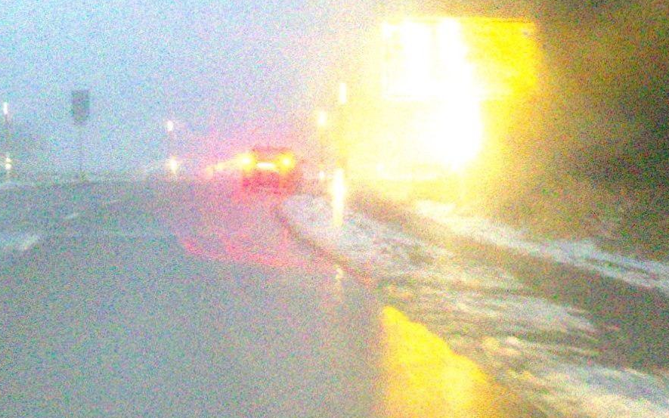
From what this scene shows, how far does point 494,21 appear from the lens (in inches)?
2154

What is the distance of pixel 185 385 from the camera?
15.2 m

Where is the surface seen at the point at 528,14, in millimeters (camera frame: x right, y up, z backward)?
(4066, 4068, -54653)

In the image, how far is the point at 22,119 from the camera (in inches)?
2819

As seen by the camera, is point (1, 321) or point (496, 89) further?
point (496, 89)

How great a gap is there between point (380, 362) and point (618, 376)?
39.0 metres

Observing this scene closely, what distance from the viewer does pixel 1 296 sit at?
22336 mm

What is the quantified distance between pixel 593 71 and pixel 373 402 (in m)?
8.32

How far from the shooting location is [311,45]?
5488 centimetres

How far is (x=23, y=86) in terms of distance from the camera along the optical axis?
235 feet

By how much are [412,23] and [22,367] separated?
39.6 m

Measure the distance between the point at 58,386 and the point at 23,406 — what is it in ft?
3.32

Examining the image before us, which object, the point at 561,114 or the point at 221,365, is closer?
the point at 221,365

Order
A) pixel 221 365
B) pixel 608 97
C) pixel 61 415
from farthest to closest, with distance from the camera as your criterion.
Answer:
pixel 608 97
pixel 221 365
pixel 61 415

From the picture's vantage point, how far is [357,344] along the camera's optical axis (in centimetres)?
5491

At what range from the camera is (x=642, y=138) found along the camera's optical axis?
54.6m

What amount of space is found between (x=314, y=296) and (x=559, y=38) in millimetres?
7496

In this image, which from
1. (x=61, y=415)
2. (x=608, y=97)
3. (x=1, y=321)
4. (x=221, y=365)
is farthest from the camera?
(x=608, y=97)

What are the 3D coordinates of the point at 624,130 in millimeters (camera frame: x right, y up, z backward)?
(6091, 1637, -54650)

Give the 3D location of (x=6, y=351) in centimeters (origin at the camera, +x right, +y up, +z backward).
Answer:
(-210, -91, -1655)

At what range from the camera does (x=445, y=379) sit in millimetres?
54965

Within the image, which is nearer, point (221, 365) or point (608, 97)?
point (221, 365)

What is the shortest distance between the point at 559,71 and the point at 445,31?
2.53m
